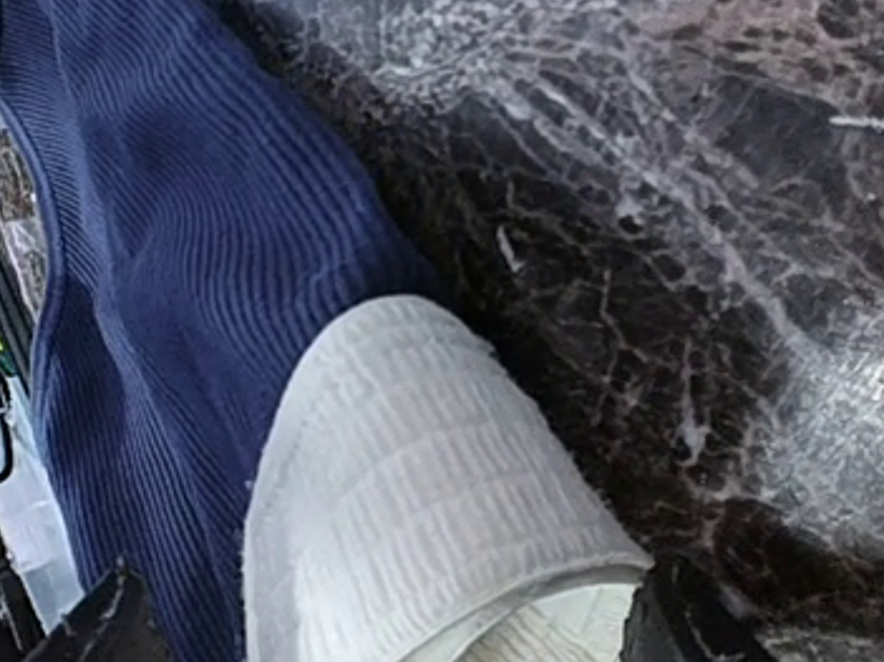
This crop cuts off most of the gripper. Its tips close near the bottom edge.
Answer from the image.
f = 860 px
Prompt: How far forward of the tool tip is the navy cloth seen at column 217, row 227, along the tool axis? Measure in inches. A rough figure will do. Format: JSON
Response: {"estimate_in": 3}

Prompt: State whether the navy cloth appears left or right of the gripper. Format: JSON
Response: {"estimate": "left"}

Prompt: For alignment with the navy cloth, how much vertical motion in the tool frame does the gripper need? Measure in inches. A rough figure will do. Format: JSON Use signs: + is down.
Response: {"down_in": -1}

